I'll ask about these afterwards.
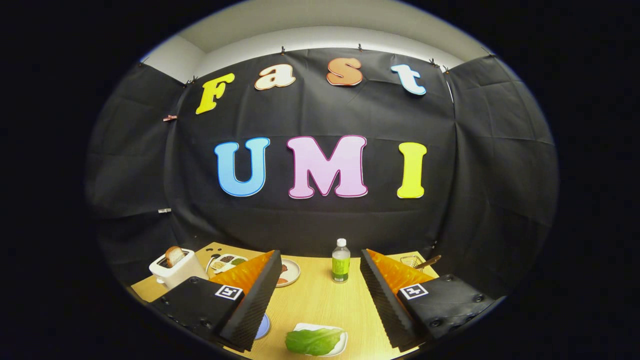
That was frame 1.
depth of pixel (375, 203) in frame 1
733 mm
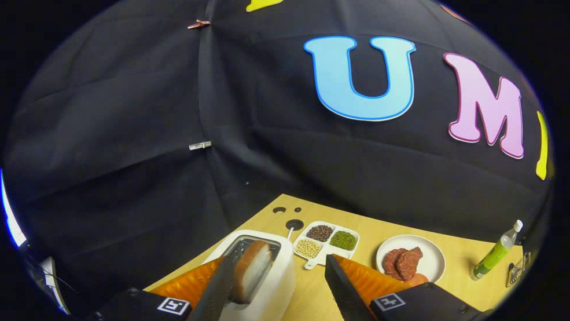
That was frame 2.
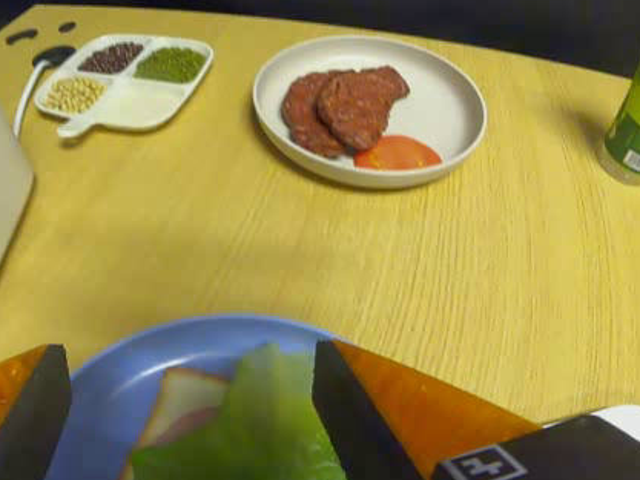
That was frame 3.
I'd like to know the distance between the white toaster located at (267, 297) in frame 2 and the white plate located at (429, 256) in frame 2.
454 mm
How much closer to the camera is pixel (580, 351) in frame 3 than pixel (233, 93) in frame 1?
402 mm
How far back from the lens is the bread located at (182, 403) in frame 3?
248 mm
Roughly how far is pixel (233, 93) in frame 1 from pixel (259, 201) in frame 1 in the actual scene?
749 mm
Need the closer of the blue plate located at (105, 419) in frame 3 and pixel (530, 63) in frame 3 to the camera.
the blue plate located at (105, 419) in frame 3
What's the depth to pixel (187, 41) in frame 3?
491 mm
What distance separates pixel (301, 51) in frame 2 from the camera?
527 mm
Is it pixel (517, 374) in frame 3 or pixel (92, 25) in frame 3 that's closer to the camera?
pixel (517, 374) in frame 3
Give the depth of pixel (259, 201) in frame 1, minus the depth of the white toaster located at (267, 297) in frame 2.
586 mm
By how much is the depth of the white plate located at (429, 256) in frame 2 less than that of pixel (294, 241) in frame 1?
437 mm
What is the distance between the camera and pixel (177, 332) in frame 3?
265 mm
